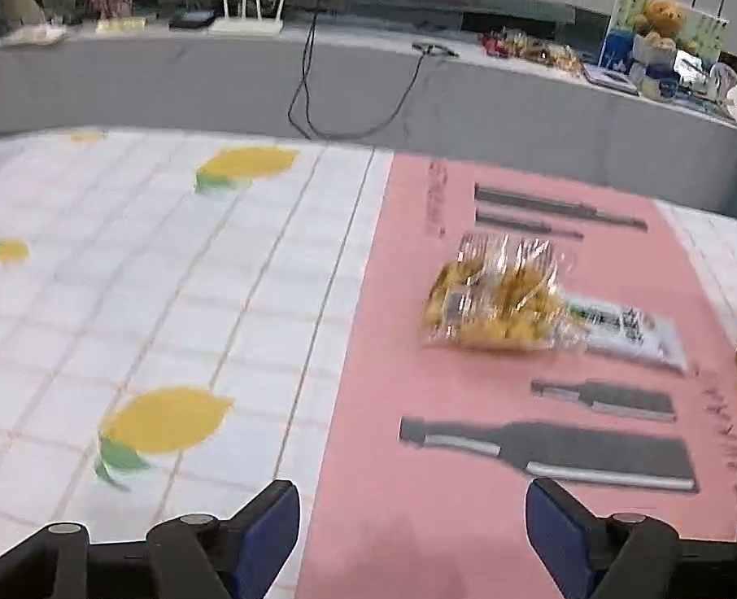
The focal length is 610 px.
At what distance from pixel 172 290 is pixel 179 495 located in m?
0.17

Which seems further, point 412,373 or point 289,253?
point 289,253

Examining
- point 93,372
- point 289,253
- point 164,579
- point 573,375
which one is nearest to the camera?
point 164,579

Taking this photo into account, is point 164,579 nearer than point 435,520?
Yes

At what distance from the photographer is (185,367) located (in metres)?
0.34

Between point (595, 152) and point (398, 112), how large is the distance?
0.56 m

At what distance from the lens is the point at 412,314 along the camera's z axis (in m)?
0.41

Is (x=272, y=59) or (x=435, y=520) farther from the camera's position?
(x=272, y=59)

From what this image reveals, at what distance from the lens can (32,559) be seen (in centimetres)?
8.0

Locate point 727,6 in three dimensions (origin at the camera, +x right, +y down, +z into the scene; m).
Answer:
(1.108, -0.964, 1.527)

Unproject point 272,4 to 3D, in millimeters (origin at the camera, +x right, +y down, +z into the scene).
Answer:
(-288, -853, 1603)

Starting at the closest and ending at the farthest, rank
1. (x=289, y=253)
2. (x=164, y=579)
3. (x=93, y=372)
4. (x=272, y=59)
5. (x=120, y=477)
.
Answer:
(x=164, y=579), (x=120, y=477), (x=93, y=372), (x=289, y=253), (x=272, y=59)

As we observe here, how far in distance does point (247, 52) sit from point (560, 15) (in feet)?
3.05

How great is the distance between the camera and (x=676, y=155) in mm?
1571

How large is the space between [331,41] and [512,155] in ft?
1.91

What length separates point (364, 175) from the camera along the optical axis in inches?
22.70

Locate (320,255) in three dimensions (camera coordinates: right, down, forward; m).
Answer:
(-0.036, -0.032, 0.452)

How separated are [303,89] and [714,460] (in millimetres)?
1448

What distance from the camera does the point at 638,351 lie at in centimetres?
38.2

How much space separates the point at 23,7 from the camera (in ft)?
5.17

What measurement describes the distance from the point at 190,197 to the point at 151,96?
124.8 cm

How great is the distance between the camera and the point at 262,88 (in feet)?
5.09

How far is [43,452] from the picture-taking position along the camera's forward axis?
0.28 metres
